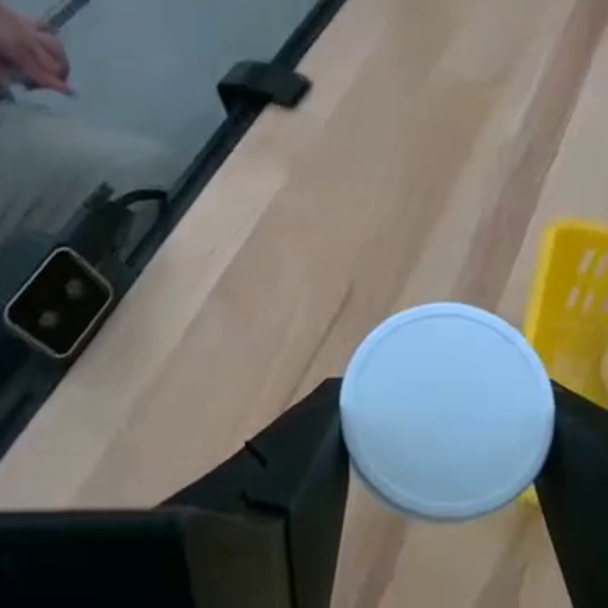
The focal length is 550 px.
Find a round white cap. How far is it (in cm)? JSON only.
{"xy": [445, 399], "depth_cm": 9.6}
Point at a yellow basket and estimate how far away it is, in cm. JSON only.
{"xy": [600, 260], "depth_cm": 22.9}
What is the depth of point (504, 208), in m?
0.299
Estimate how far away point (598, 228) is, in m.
0.219
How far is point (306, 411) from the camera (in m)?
0.088
